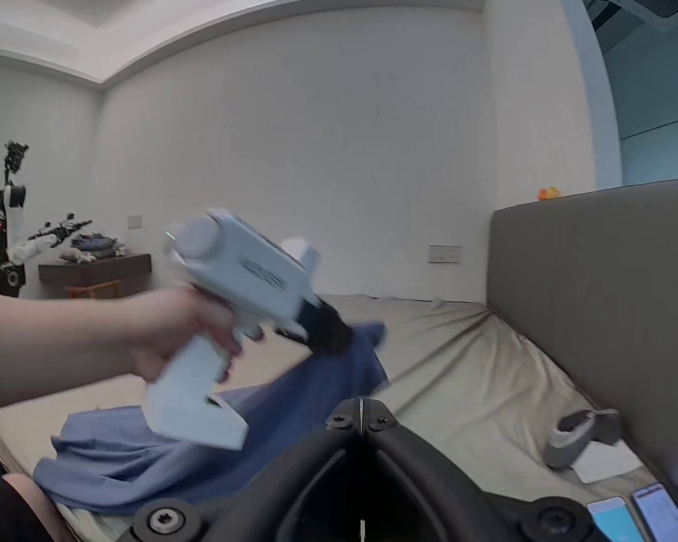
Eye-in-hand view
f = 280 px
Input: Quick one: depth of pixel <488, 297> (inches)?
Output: Depth: 51.7 inches.
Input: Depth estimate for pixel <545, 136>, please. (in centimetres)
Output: Roughly 79.0 centimetres.
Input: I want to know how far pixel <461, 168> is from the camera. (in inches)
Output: Approximately 53.3 inches.
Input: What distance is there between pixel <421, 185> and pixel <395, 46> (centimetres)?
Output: I get 88.9 centimetres.
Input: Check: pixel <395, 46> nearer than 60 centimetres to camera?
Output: No
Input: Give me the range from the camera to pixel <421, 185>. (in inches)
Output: Estimated at 55.6 inches.
